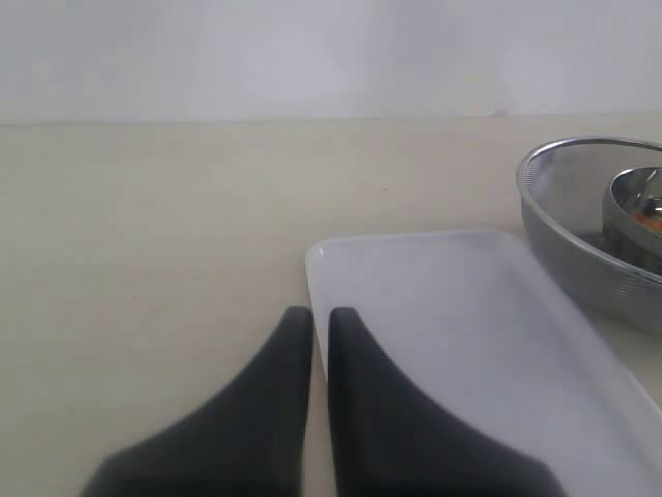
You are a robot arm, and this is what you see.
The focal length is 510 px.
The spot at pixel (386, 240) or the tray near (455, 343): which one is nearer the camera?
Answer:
tray near (455, 343)
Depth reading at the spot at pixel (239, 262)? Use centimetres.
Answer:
42.9
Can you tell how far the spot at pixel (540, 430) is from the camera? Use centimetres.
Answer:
30.5
